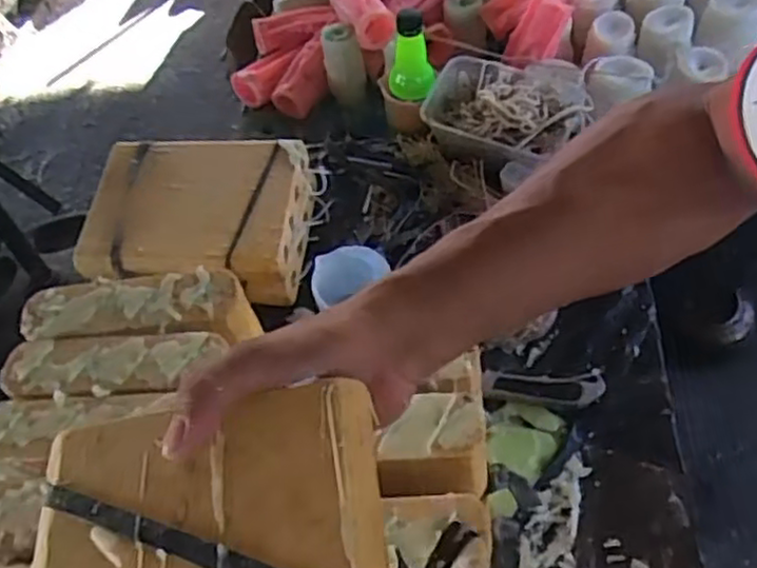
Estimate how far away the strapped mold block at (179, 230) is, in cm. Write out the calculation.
Endpoints: (84, 222), (309, 222)
Real size ≈ 24.5 cm
Apparent size = 309 - 84 = 225 px
Focal length ≈ 730 px
Distance = focal length * real size / apparent size = 730 * 24.5 / 225 = 79.5 cm
